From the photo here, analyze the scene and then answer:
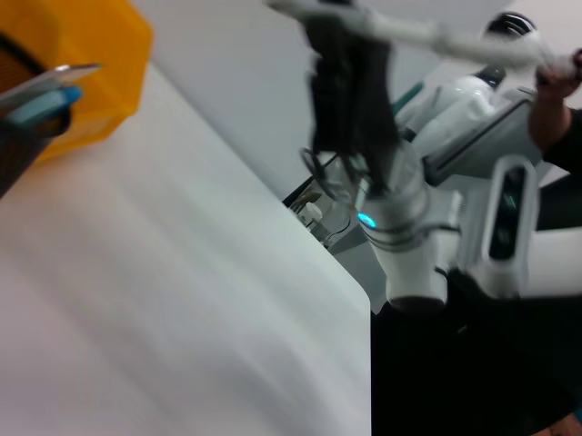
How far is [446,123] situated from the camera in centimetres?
182.1

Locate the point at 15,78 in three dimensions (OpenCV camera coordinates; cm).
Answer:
(-15.3, -8.1, 31.8)

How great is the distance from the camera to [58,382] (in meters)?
0.317

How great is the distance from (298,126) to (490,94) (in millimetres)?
1296

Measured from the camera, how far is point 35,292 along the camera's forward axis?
0.348 m

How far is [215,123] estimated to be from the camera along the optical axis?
82.2 centimetres

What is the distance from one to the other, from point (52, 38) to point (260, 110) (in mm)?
483

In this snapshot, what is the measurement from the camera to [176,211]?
1.832 feet

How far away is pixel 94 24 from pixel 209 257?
0.761ft

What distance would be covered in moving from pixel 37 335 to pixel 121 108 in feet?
0.701

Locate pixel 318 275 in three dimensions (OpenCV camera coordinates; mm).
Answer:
(45, 74, 734)

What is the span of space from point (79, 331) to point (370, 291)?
1.876m

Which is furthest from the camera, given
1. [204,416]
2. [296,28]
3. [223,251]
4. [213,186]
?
[296,28]

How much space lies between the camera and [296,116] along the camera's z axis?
2.635 feet

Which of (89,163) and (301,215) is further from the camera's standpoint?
(301,215)

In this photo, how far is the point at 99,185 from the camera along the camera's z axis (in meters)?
0.483

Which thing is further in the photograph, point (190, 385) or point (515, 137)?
point (515, 137)

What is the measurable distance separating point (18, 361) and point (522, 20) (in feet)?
6.552

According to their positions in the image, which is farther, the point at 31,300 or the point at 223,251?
the point at 223,251

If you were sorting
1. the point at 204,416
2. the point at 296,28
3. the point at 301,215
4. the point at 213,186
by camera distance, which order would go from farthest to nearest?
the point at 301,215 > the point at 296,28 > the point at 213,186 > the point at 204,416

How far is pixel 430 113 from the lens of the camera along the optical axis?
1950 millimetres

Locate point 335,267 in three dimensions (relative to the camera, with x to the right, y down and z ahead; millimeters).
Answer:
(74, 69, 807)

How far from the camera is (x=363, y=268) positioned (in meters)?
2.128
